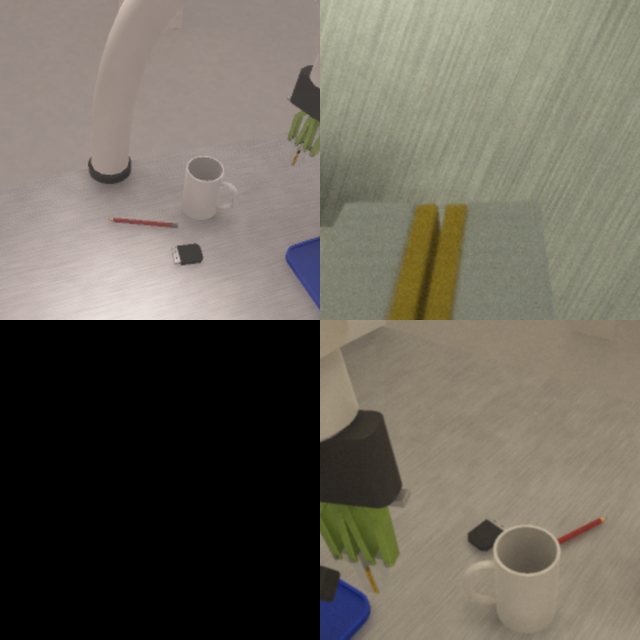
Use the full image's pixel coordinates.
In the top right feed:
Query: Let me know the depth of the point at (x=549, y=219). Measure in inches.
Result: I'd say 9.6 inches.
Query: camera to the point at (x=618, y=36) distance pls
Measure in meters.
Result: That's 0.210 meters.
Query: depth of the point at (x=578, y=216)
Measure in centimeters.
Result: Depth: 24.2 centimeters.
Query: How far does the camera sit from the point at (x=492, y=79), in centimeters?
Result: That's 22.1 centimeters.
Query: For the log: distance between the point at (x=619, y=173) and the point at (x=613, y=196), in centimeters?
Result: Just about 0.9 centimeters.
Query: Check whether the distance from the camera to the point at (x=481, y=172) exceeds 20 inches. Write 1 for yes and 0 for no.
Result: 0
